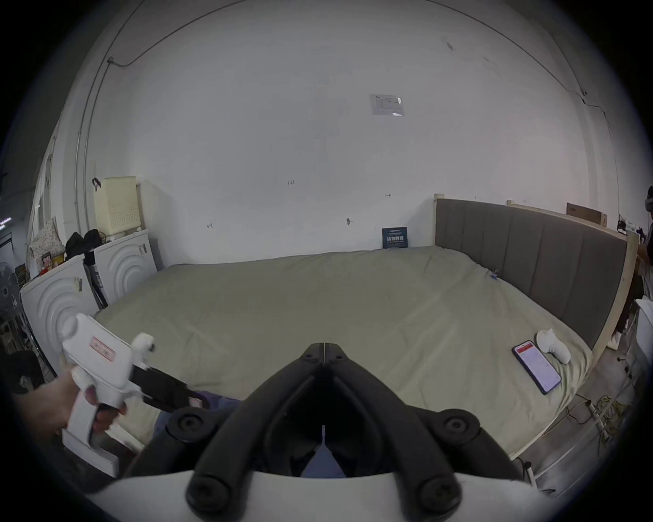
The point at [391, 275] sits 77.4 centimeters from the camera.
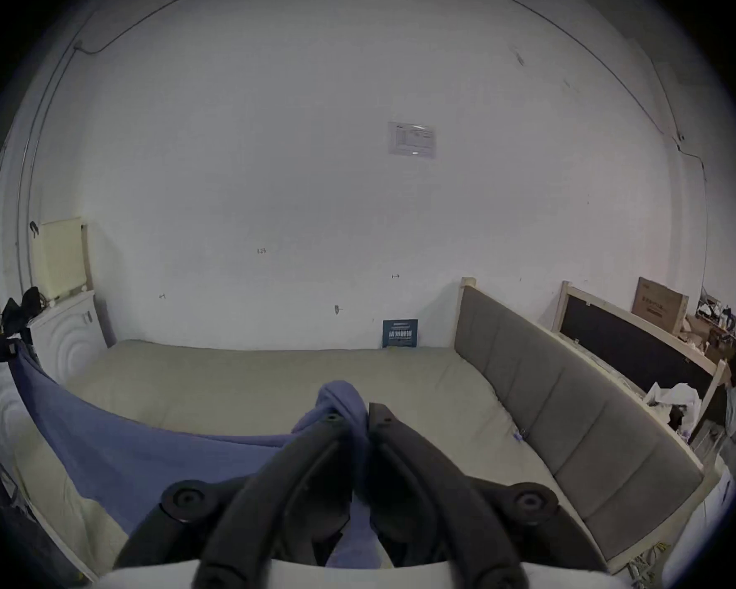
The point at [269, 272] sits 100.4 centimeters from the camera.
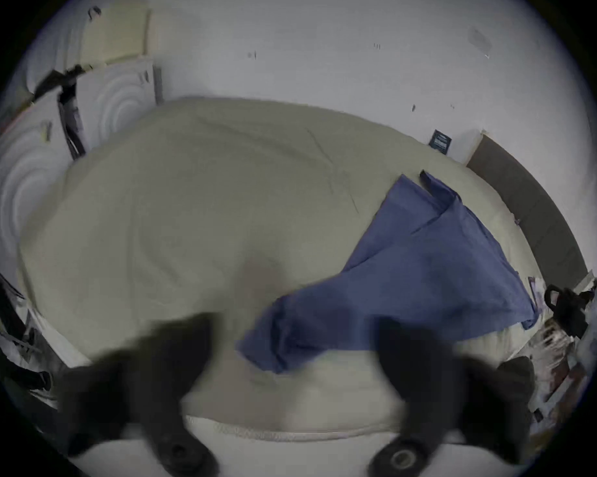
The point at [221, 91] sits 78.3 centimeters from the camera.
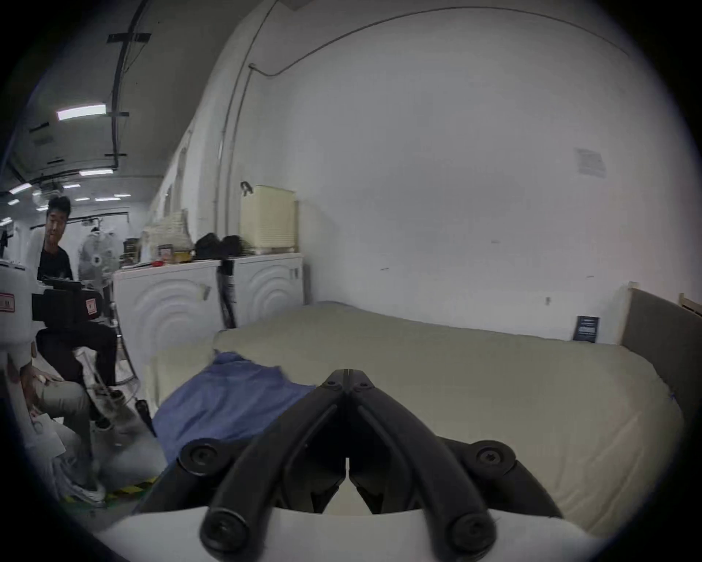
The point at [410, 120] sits 102.1 centimeters from the camera.
